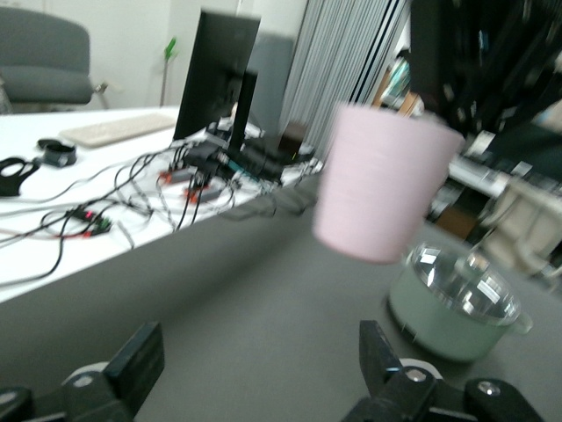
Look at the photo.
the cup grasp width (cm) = 7.8
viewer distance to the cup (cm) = 22.1
